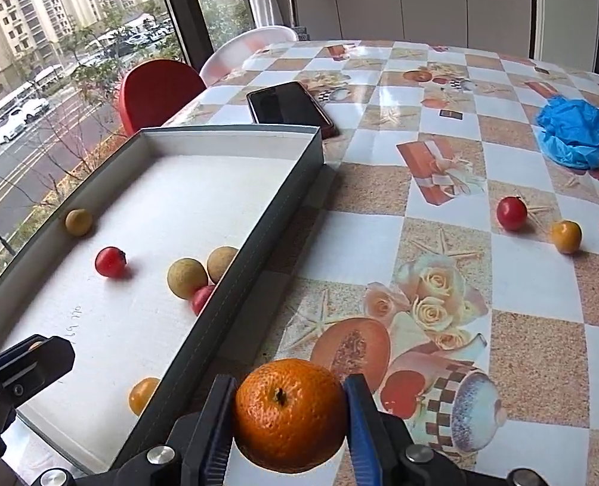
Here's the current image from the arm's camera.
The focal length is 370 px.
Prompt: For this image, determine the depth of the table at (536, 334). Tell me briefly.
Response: The table at (536, 334) lies at roughly 6.7 in from the camera.

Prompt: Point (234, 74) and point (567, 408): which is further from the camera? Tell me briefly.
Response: Of point (234, 74) and point (567, 408), the one sitting further away is point (234, 74).

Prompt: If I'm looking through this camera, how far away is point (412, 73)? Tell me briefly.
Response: In camera coordinates, point (412, 73) has a depth of 18.3 in.

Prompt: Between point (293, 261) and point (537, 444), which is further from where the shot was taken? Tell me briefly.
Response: Of the pair point (537, 444) and point (293, 261), the one farther out is point (293, 261).

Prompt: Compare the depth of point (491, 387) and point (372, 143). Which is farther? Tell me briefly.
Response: Of point (491, 387) and point (372, 143), the more remote from the camera is point (372, 143).

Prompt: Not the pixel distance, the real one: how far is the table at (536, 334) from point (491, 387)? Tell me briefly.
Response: The actual distance between the table at (536, 334) and point (491, 387) is close to 1.8 in.

